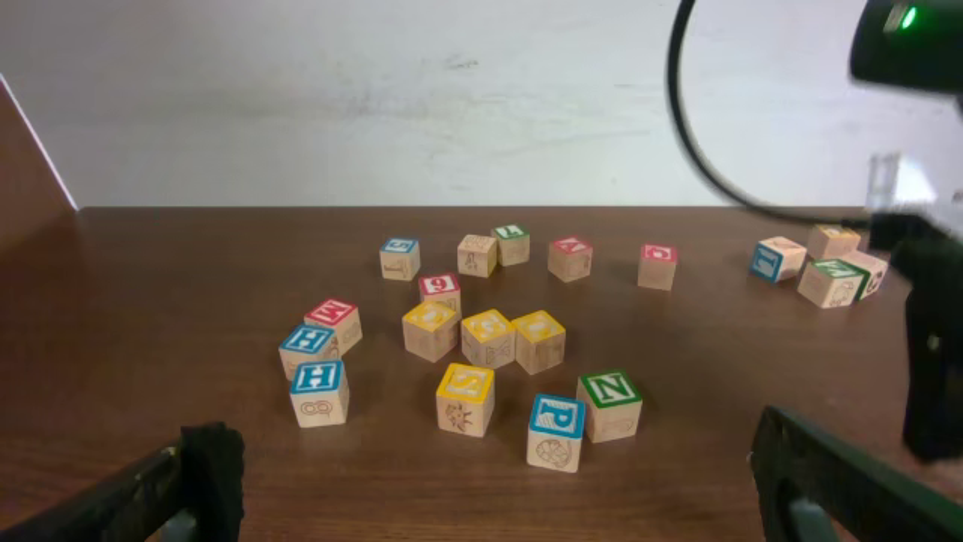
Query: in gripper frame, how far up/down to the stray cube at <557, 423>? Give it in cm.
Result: Down: 12.8cm.
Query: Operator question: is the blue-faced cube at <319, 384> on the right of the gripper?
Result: No.
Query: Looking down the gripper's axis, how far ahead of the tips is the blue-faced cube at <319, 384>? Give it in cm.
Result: 17.2cm.
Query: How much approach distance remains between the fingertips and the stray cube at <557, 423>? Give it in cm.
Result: 14.1cm.
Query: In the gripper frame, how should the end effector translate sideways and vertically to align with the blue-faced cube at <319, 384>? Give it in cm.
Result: Left: 10.2cm, down: 12.6cm.
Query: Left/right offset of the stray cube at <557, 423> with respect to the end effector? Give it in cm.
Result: Right: 4.3cm.
